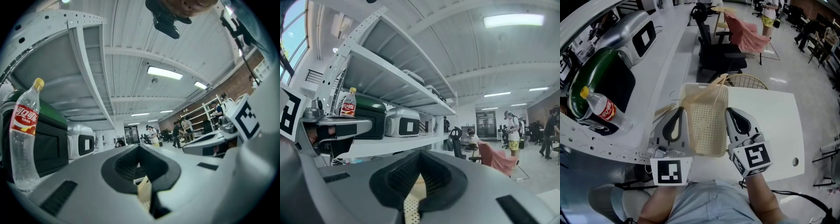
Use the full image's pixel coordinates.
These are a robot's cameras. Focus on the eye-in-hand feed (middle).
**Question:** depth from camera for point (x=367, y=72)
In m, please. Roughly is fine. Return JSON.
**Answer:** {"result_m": 0.43}

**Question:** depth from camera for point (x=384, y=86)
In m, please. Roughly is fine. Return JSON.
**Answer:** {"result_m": 0.64}

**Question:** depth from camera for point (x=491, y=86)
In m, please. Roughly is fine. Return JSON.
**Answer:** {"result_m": 2.66}

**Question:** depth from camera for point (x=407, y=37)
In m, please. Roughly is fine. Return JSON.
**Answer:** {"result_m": 0.53}

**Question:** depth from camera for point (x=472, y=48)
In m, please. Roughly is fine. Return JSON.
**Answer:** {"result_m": 1.36}

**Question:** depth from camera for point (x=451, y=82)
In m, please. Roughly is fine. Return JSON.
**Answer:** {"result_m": 2.58}

